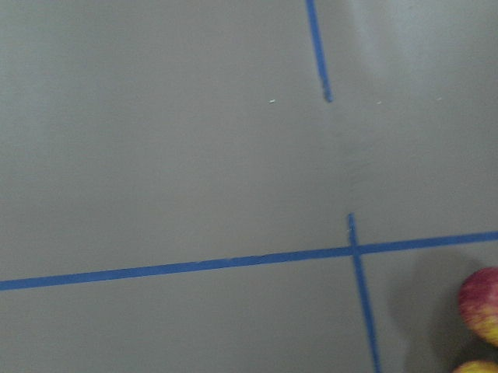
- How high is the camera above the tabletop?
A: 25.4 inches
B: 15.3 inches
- B
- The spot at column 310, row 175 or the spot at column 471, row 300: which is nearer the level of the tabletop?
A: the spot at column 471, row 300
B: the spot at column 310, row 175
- B
